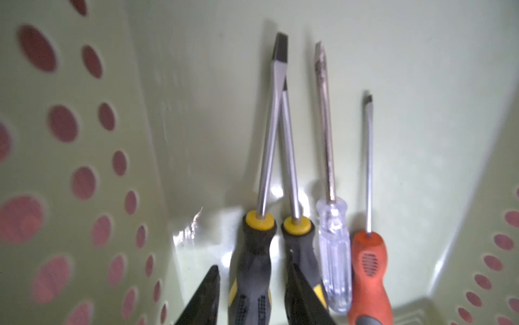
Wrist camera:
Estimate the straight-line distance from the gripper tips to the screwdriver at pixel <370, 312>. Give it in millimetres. 79 millimeters
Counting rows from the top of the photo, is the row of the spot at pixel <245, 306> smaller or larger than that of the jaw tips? larger
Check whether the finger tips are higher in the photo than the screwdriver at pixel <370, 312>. yes
